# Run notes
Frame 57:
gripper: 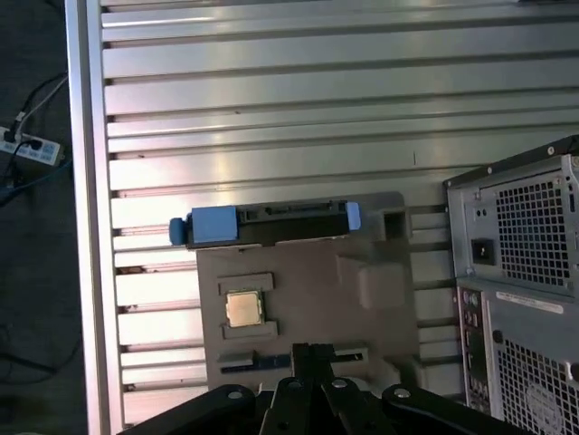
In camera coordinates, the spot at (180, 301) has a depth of 36.8 centimetres.
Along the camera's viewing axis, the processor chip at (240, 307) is 34.8 centimetres out.
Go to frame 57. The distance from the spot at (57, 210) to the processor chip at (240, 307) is 111.0 centimetres.
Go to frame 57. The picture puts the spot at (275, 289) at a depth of 36.1 centimetres.
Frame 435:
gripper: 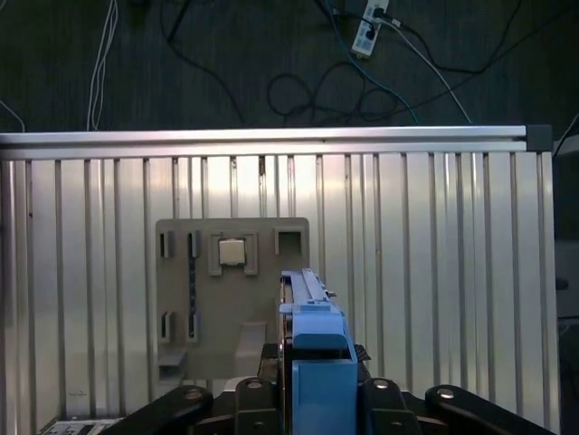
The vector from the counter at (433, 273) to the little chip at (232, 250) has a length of 28.3 centimetres.
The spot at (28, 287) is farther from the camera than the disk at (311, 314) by 35.0 centimetres.
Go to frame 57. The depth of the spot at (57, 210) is 118.3 centimetres.
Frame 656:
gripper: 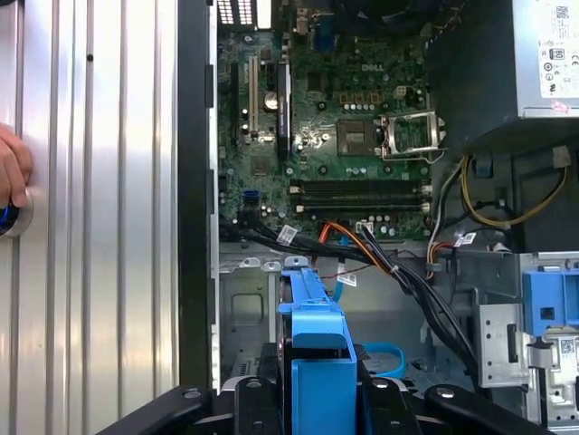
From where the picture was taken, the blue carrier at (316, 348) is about 12.2 centimetres away.
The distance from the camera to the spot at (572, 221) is 34.6 centimetres.
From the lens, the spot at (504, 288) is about 28.8 centimetres away.
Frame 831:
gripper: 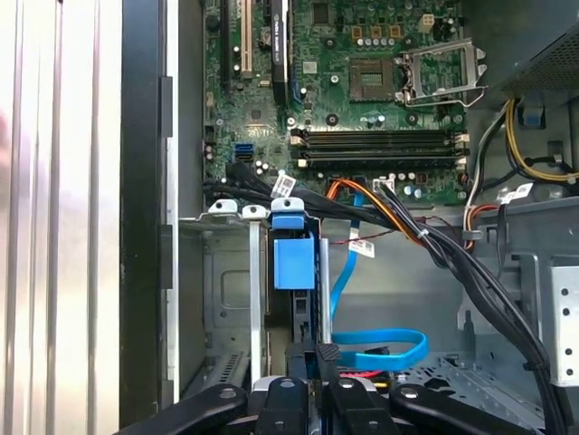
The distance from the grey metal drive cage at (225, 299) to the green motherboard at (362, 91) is 23.4 centimetres.
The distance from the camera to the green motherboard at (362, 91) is 33.6 centimetres.
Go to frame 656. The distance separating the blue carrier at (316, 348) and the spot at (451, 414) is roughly 4.5 centimetres.
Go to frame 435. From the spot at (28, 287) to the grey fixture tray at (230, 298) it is 27.6 centimetres.
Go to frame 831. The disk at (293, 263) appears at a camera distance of 18.8 centimetres.
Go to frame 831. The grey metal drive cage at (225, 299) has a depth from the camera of 34.0 centimetres.
